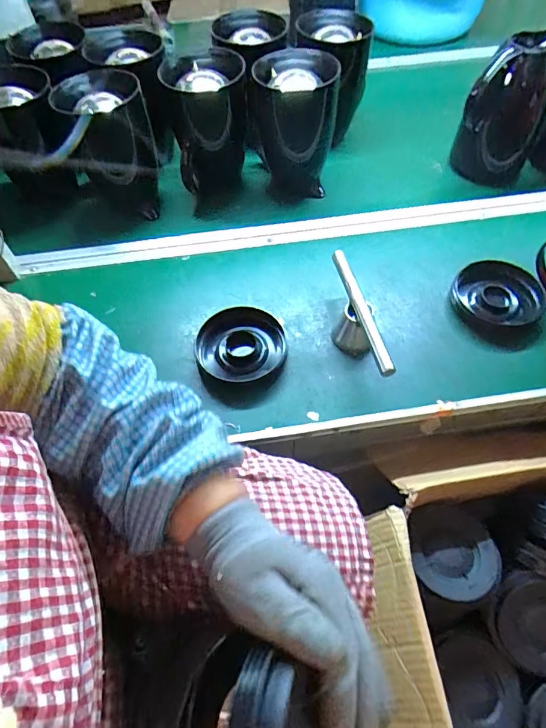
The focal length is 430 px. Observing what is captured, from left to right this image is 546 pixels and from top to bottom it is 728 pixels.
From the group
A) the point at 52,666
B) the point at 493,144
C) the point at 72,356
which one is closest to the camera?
the point at 52,666

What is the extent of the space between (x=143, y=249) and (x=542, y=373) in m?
0.61

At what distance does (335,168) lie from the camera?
817mm

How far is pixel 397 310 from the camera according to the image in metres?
0.63

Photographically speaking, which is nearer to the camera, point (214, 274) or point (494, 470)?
point (494, 470)

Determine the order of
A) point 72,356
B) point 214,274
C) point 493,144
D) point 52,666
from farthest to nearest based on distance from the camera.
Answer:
point 493,144 → point 214,274 → point 72,356 → point 52,666

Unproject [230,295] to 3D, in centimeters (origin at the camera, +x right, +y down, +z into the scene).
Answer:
(-6.3, -10.2, 64.2)

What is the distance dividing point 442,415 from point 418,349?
103 mm

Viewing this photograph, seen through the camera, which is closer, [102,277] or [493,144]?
[102,277]

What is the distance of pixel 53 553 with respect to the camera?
9.30 inches

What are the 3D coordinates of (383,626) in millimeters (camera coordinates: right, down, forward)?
(120, 283, 464)

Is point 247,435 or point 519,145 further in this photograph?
point 519,145

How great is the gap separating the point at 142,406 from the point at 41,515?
0.321 feet

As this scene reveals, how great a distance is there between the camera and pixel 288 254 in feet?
2.21

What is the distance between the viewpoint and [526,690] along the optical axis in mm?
506

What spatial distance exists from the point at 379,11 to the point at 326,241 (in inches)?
29.64

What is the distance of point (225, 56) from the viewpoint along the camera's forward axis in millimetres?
659

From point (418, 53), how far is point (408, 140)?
0.44m

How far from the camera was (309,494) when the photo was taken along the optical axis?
0.40 metres

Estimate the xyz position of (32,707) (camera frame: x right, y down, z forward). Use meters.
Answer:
(-0.103, 0.147, 0.184)

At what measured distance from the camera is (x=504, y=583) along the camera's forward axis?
0.54m

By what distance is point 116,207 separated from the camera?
0.79 meters

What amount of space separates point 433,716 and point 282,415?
0.33m
